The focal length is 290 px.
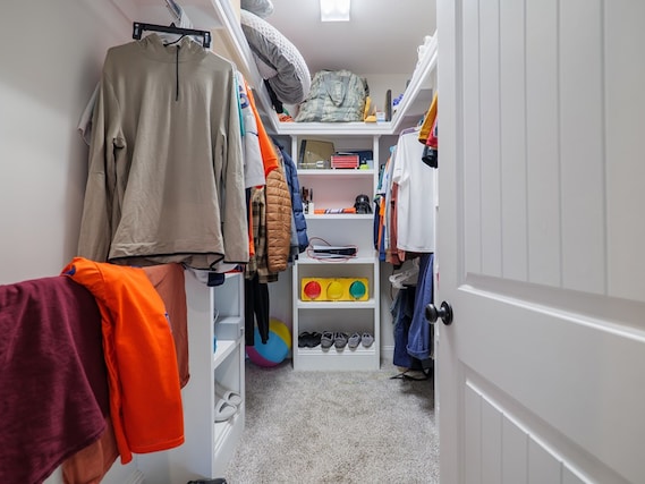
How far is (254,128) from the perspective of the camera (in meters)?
1.10

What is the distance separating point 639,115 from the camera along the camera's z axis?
1.09 feet

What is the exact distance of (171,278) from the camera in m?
0.93

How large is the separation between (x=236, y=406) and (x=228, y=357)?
0.77 feet

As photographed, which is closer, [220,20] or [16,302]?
[16,302]

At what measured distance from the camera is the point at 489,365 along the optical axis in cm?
60

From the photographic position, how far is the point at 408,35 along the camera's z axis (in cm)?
201

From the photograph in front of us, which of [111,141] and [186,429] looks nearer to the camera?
[111,141]

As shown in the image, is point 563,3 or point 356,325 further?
point 356,325

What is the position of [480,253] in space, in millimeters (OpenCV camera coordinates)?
(364, 26, 649)

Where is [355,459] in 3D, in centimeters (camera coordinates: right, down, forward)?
(15, 100, 131)

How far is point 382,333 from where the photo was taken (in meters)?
2.51

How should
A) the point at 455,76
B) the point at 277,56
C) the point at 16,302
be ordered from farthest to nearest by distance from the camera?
the point at 277,56
the point at 455,76
the point at 16,302

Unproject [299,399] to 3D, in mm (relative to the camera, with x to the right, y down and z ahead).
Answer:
(-138, 991, 1809)

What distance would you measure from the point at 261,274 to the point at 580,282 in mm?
1269

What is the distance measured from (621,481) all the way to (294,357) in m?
2.05

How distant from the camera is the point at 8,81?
73cm

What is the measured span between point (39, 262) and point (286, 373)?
172 centimetres

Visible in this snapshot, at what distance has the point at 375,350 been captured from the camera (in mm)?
2222

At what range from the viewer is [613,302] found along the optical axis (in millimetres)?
368

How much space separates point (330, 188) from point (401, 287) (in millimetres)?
1111

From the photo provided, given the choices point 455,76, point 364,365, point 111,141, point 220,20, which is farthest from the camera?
point 364,365

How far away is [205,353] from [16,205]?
29.0 inches
